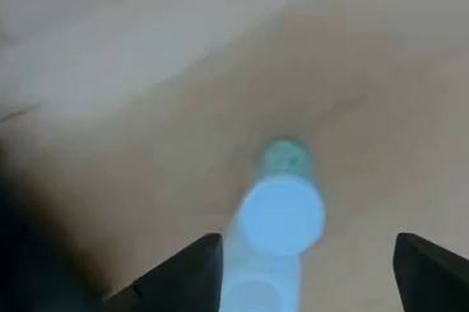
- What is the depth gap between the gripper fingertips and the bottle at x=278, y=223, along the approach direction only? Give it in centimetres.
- ~2.1 cm
